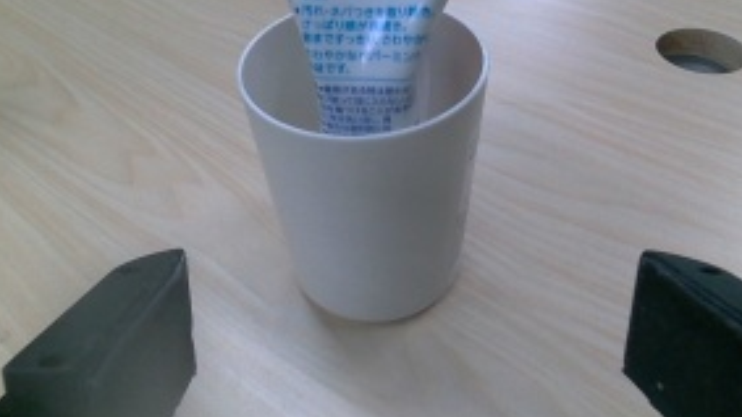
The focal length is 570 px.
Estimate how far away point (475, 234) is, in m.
0.252
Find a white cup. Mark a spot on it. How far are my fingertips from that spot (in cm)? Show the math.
Where the fingertips would meet: pixel (403, 276), depth ≈ 11.2 cm
White cup: pixel (368, 192), depth ≈ 16.2 cm
Ahead = object depth - fingertip depth = 16.2 - 11.2 = 5.0 cm
Right of the fingertips ≈ -0.6 cm
Down from the fingertips ≈ -2.1 cm
Total distance = sqrt(ahead^2 + right^2 + down^2) = sqrt(5.0^2 + (-0.6)^2 + (-2.1)^2) = 5.5 cm
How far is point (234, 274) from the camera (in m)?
0.246
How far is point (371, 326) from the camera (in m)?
0.224
